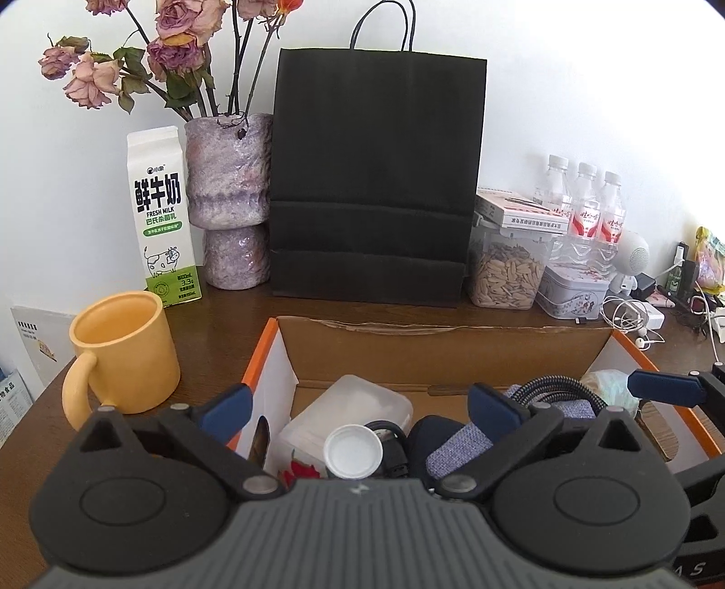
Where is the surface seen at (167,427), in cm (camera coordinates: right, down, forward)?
(-5.3, 3.4, 7.7)

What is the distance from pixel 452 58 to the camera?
30.9 cm

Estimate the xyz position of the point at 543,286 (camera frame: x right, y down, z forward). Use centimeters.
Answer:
(27.4, -2.4, 45.4)

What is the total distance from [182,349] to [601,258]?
0.645m

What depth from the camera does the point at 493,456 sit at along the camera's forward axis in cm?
6.8

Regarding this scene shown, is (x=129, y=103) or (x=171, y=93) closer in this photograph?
(x=129, y=103)

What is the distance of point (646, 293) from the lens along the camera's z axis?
1.620 ft

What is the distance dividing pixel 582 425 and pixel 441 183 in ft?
1.166

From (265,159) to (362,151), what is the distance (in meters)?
0.126

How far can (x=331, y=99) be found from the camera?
0.348 m

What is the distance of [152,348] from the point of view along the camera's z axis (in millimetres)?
239

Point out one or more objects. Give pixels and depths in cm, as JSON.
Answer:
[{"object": "milk carton", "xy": [162, 217], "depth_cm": 35.5}, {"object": "black paper bag", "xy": [376, 180], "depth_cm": 38.8}, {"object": "cardboard box", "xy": [435, 342], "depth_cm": 27.2}, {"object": "white cap", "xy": [353, 451], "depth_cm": 15.8}, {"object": "yellow mug", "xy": [123, 351], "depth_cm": 21.4}]

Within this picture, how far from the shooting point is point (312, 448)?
0.619ft

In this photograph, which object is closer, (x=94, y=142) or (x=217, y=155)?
(x=217, y=155)

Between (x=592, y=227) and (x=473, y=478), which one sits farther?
(x=592, y=227)

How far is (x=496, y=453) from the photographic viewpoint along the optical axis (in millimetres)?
69

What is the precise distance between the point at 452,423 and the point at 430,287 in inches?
9.81

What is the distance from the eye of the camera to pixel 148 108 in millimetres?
425
